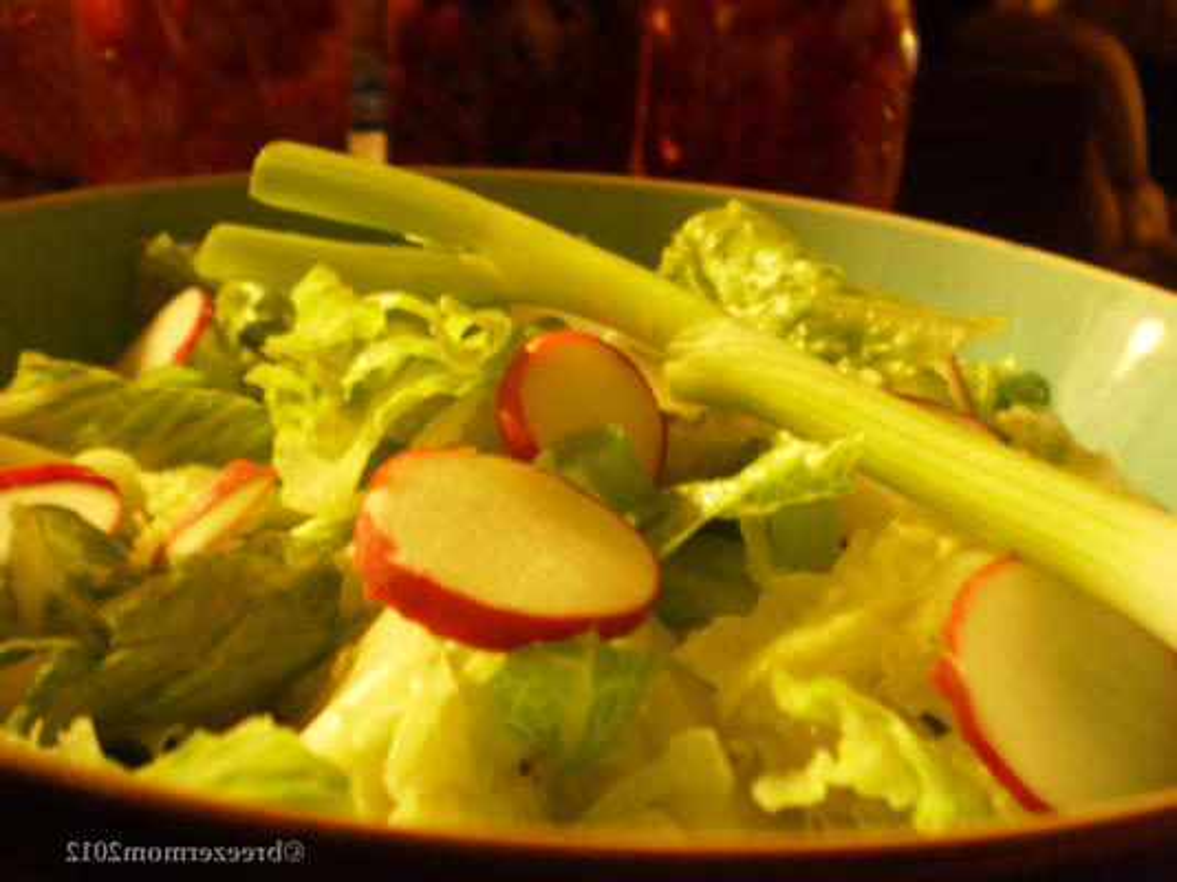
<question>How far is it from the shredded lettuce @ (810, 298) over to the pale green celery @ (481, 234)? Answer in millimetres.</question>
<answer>About 49 mm.</answer>
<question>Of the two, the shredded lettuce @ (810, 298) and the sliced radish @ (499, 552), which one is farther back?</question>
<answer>The shredded lettuce.</answer>
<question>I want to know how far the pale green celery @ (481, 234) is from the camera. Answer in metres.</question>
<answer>About 0.249 m.</answer>
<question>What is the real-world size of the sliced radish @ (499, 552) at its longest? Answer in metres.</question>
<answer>About 0.033 m.</answer>
